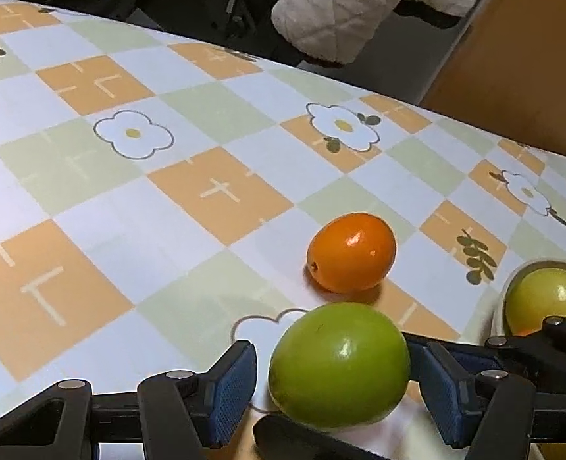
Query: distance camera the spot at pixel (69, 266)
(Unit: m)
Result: Roughly 0.182 m from the viewpoint.
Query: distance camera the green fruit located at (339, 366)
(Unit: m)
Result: Roughly 0.145 m from the viewpoint.
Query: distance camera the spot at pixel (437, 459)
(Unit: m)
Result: Roughly 0.180 m from the viewpoint.
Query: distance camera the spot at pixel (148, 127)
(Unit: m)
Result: Roughly 0.261 m from the viewpoint.
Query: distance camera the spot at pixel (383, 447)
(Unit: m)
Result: Roughly 0.176 m from the viewpoint.
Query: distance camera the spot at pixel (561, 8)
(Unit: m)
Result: Roughly 0.495 m from the viewpoint.
